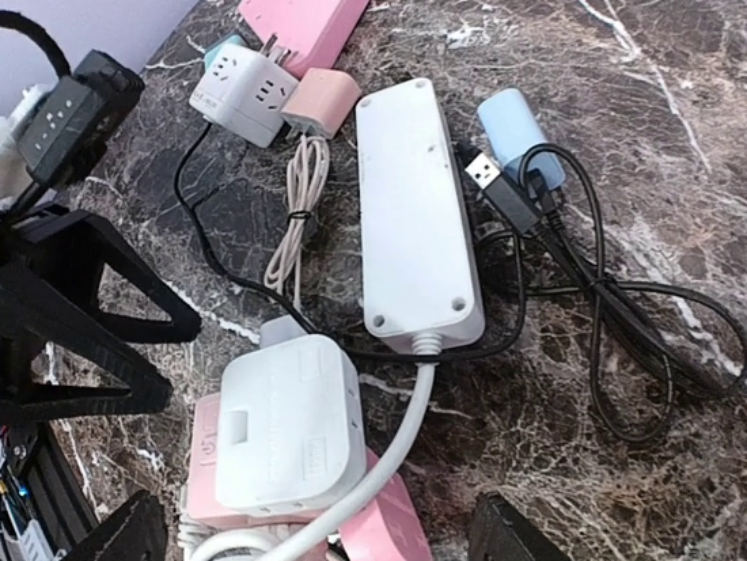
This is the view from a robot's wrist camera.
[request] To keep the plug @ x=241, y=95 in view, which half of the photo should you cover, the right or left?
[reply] right
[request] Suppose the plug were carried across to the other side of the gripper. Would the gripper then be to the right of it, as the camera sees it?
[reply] no
